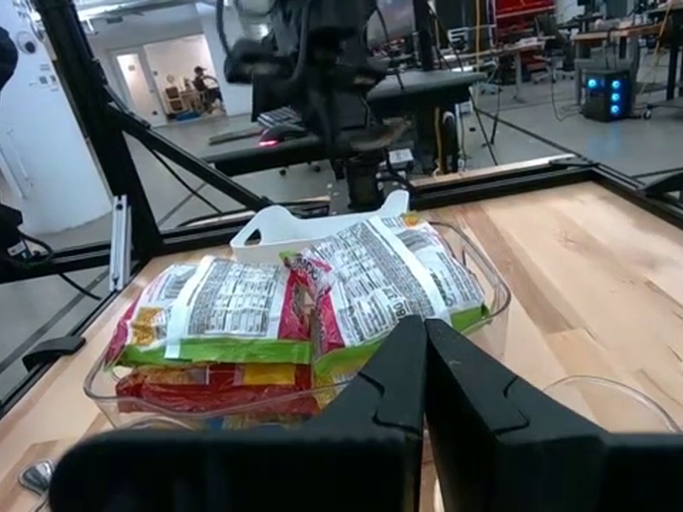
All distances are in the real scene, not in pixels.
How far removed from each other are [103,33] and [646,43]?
5698 millimetres

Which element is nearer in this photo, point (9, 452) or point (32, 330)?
point (9, 452)

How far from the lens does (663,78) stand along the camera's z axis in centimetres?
478.4

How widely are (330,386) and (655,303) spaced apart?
0.325m

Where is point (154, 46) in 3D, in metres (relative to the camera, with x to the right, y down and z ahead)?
(-1.812, -2.050, 4.680)

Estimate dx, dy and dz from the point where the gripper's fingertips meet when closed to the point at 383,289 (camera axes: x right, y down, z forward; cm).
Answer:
(0.5, 0.1, 16.5)

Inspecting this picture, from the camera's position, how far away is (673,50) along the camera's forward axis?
14.614 feet

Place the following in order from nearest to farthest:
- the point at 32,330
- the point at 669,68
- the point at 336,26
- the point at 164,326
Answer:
1. the point at 164,326
2. the point at 336,26
3. the point at 32,330
4. the point at 669,68

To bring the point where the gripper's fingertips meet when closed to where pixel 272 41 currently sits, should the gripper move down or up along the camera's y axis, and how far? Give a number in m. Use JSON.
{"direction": "up", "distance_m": 0.248}

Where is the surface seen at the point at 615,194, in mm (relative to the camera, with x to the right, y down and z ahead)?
(406, -92, 649)

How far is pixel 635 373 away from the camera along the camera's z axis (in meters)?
0.328

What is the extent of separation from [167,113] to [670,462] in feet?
17.564

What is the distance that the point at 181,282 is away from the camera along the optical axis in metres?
0.322

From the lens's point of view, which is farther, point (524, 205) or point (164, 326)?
point (524, 205)

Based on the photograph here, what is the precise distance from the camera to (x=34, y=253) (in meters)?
0.835

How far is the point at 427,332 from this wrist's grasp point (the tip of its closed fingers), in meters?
0.015

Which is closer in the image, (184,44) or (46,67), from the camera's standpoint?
(46,67)

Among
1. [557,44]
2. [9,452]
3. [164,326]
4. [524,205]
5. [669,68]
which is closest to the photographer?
[164,326]

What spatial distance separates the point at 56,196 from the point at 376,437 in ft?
14.542

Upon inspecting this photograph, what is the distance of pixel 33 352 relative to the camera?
538 mm

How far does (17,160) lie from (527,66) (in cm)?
519.6

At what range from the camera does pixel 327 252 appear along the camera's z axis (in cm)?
32.2

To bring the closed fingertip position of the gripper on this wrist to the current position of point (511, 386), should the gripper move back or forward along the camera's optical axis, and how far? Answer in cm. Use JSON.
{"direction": "back", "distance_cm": 4.0}

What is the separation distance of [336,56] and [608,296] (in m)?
0.371

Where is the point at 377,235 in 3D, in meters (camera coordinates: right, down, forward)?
(0.026, -0.014, 0.319)

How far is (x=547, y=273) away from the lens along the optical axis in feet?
1.587

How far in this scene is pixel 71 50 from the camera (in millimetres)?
656
